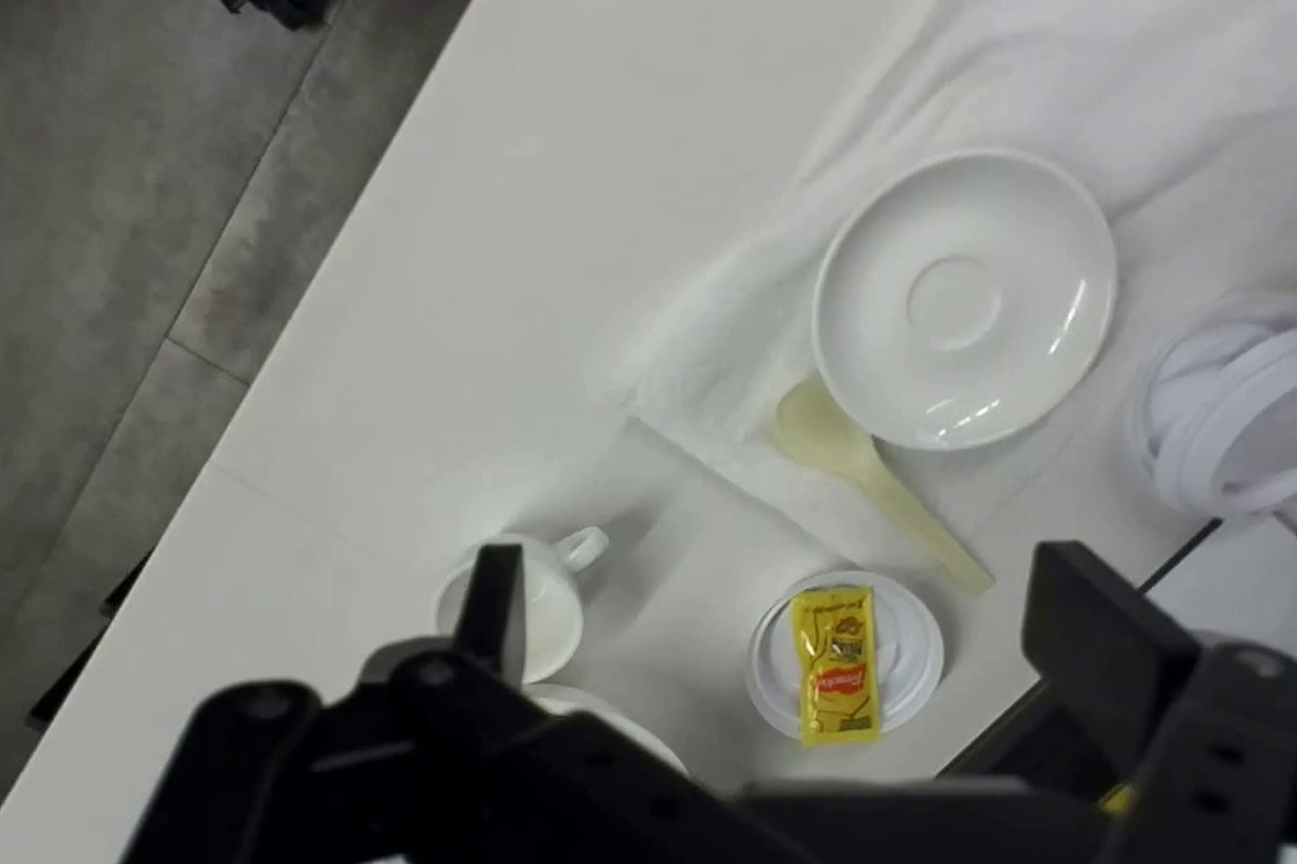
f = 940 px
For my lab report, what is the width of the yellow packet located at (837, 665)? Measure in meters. About 0.035 m.
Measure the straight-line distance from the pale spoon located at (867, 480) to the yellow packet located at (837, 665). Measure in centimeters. I get 9.3 cm.
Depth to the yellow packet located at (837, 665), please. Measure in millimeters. Close to 439 mm.
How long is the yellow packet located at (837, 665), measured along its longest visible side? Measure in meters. My estimate is 0.075 m.
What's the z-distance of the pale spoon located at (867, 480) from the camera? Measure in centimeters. It's 40.7 cm away.
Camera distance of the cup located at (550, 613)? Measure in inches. Close to 16.3 in.
